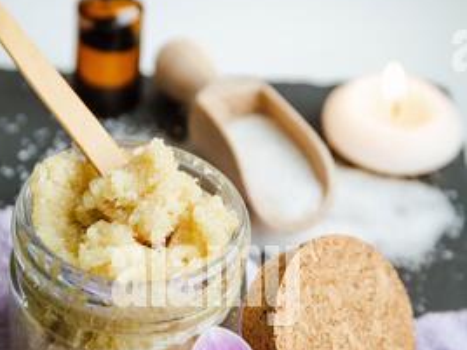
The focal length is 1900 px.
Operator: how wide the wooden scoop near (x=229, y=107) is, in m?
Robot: It's about 0.034 metres across.
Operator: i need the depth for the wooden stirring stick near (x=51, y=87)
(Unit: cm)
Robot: Depth: 54.3 centimetres.
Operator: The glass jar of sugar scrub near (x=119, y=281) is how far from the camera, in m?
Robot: Close to 0.511 metres.
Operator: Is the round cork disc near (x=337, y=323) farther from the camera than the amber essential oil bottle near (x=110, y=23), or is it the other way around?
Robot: Looks like the amber essential oil bottle.
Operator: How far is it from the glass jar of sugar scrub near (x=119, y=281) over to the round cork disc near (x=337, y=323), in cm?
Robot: Looks like 7.5 centimetres.
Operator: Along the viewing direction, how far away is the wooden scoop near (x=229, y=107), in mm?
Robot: 675 millimetres or so.
